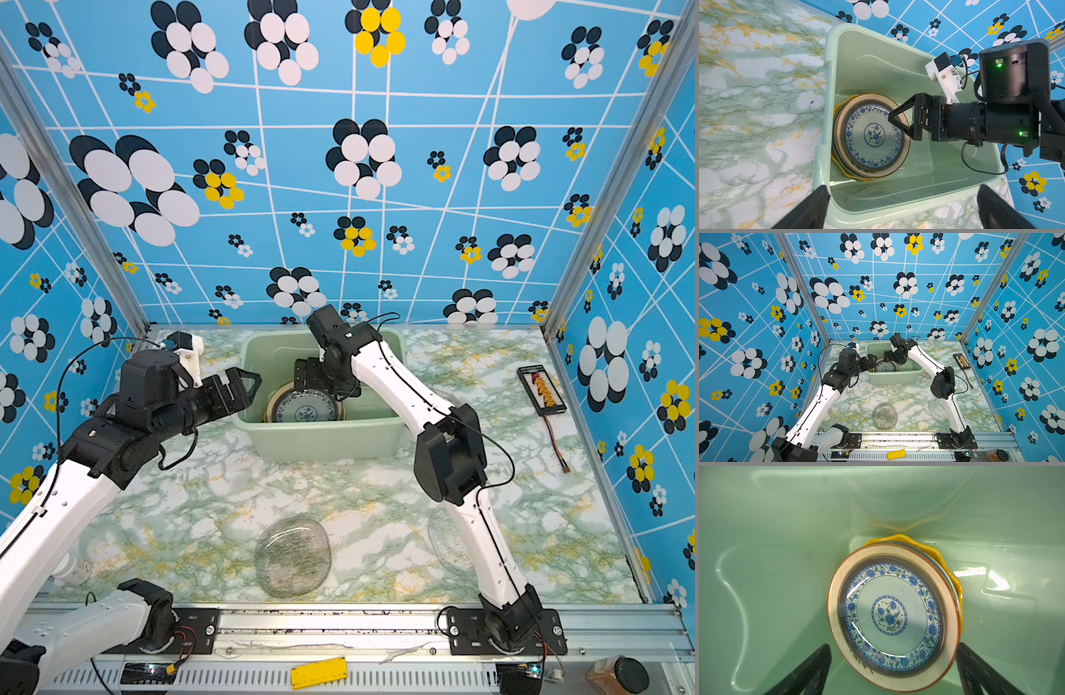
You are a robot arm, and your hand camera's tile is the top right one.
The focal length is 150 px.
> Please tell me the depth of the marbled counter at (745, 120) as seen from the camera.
12.3 inches
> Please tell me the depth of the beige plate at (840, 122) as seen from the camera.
12.8 inches
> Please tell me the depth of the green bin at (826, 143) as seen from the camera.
6.8 inches
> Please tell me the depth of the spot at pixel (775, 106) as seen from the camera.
13.3 inches
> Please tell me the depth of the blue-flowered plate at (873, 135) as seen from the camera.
14.3 inches
